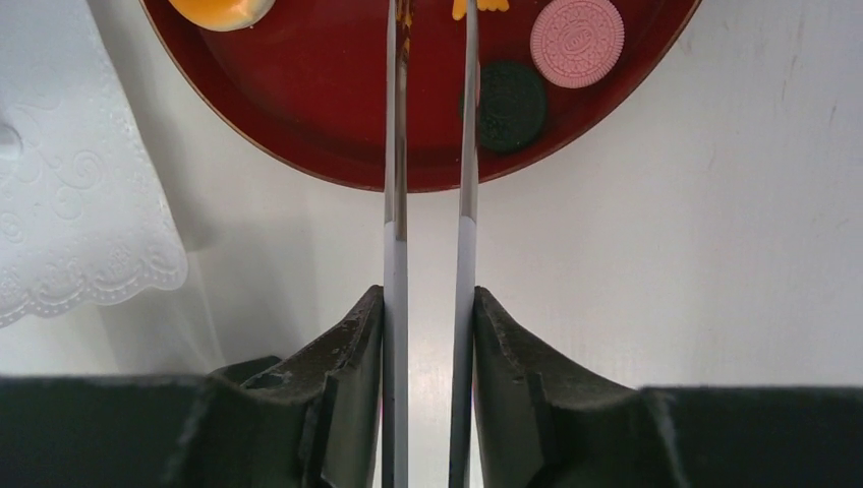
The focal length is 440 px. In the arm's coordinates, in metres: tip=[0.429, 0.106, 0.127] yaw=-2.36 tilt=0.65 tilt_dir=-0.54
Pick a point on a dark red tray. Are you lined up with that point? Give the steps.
Dark red tray: pixel (289, 75)
Spot straight below the gripper: (430, 293)
Offset right in the image ≈ -0.104 m
Offset up in the image ≈ 0.082 m
Image right, in the arm's axes = (cos(yaw), sin(yaw)) = (cos(-2.36), sin(-2.36)) = (-0.710, -0.704)
Image up, in the arm's axes = (-sin(yaw), cos(yaw)) = (0.704, -0.710)
Move = offset right × image right + offset up × image up = -0.104 × (-0.710, -0.704) + 0.082 × (0.704, -0.710) = (0.132, 0.015) m
New position = tip + move = (0.429, 0.106) + (0.132, 0.015) = (0.561, 0.121) m
Distance to move = √(0.132² + 0.015²) = 0.133 m
Lined up (within 0.02 m)? 0.133 ≥ 0.02, so no
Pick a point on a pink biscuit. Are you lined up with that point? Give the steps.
Pink biscuit: pixel (576, 36)
Spot straight below the gripper: (430, 293)
Offset right in the image ≈ 0.053 m
Offset up in the image ≈ 0.098 m
Image right, in the arm's axes = (cos(yaw), sin(yaw)) = (cos(-2.36), sin(-2.36)) = (-0.710, -0.704)
Image up, in the arm's axes = (-sin(yaw), cos(yaw)) = (0.704, -0.710)
Move = offset right × image right + offset up × image up = 0.053 × (-0.710, -0.704) + 0.098 × (0.704, -0.710) = (0.031, -0.107) m
New position = tip + move = (0.429, 0.106) + (0.031, -0.107) = (0.460, -0.001) m
Distance to move = √(0.031² + (-0.107)²) = 0.111 m
Lined up (within 0.02 m)? 0.111 ≥ 0.02, so no
